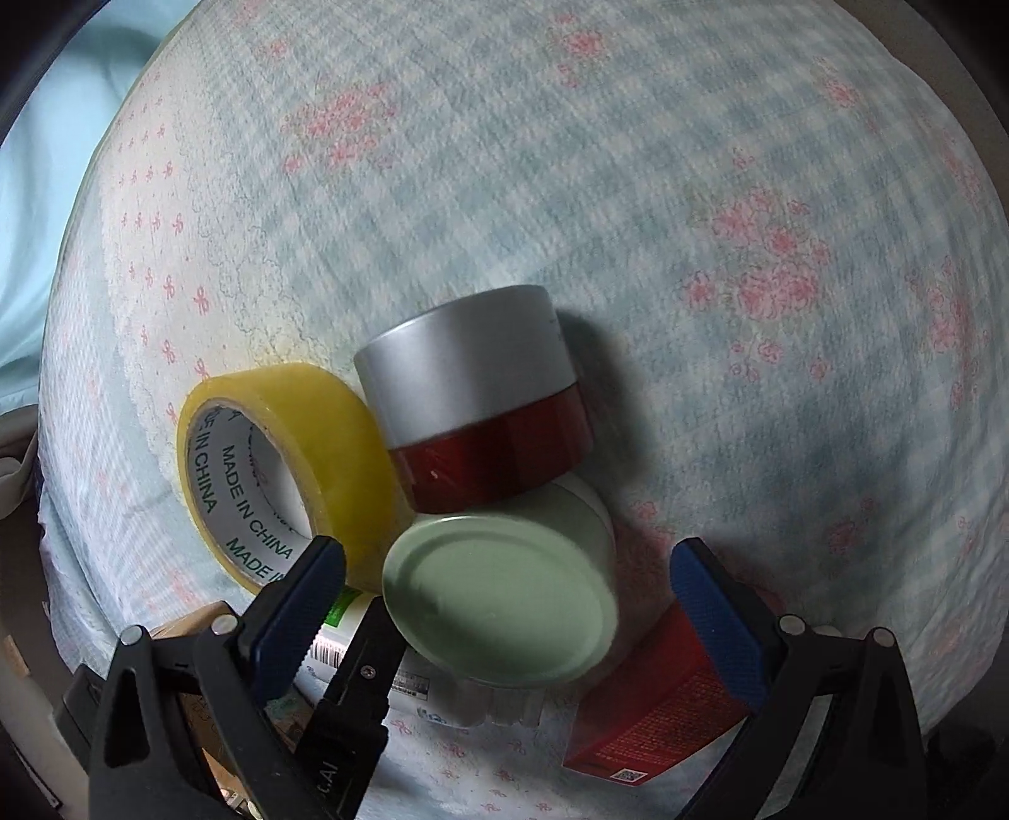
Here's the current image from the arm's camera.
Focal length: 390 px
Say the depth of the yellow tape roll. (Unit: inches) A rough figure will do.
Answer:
4 in
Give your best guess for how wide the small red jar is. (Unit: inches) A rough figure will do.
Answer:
2 in
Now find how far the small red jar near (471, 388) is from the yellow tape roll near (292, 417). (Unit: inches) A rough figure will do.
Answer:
3 in
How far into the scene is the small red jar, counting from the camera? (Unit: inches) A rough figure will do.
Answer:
3 in
